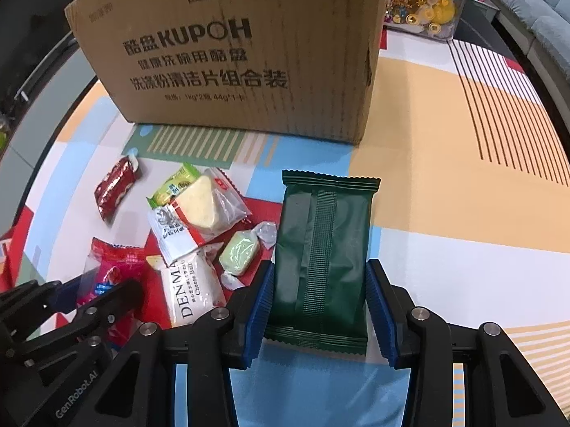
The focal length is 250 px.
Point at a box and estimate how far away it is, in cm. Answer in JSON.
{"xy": [242, 22], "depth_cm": 9.8}
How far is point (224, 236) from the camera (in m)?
0.139
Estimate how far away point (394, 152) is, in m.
0.175
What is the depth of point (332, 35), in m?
0.100
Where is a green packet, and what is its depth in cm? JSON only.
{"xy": [319, 299], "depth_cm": 10.7}
